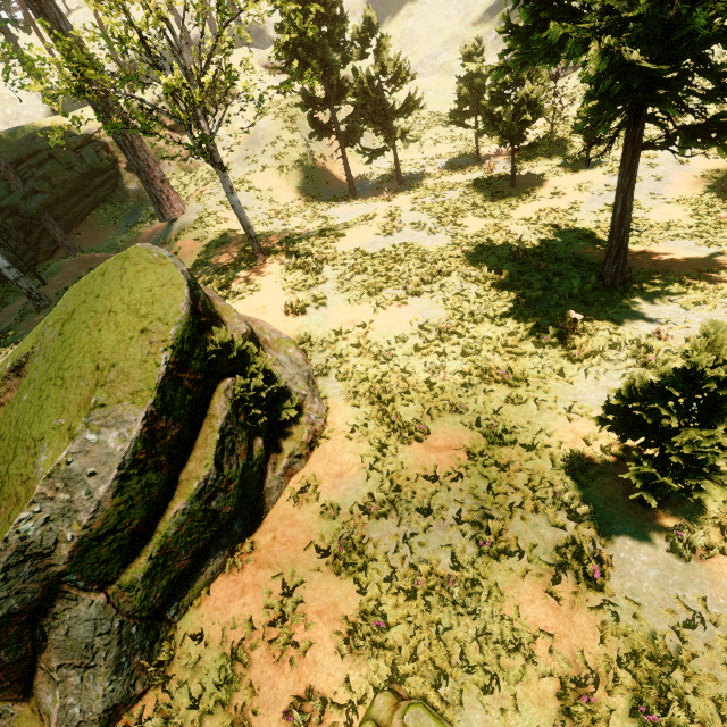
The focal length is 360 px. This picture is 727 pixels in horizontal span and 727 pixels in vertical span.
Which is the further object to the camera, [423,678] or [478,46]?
[478,46]

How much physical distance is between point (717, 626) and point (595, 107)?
9.17m

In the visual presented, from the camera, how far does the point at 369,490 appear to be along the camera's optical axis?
26.0 ft

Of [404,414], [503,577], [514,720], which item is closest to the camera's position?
[514,720]

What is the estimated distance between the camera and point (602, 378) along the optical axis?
883 centimetres

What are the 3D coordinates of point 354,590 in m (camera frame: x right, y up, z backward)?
(-0.15, -4.04, -6.48)

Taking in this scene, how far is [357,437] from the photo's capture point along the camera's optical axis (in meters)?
8.98

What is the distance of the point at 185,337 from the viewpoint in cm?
620

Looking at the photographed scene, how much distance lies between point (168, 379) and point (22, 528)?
259 cm

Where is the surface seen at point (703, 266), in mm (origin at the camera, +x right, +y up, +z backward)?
(10500, 2998, -11219)

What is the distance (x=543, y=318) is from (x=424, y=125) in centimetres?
2692

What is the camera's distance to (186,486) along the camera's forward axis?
19.9 ft

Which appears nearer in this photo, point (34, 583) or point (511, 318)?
point (34, 583)

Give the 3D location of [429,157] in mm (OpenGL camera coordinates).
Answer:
(5173, 16050, -28297)

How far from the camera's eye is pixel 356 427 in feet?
30.1

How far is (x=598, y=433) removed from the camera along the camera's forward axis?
7598 millimetres

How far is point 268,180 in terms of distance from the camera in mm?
25703

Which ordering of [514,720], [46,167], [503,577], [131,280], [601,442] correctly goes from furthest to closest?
1. [46,167]
2. [601,442]
3. [131,280]
4. [503,577]
5. [514,720]

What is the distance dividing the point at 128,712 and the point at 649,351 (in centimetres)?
1273

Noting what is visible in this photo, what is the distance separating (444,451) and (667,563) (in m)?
4.02

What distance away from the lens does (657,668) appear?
484cm

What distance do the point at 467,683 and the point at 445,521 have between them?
7.80 ft

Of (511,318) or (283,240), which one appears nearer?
(511,318)
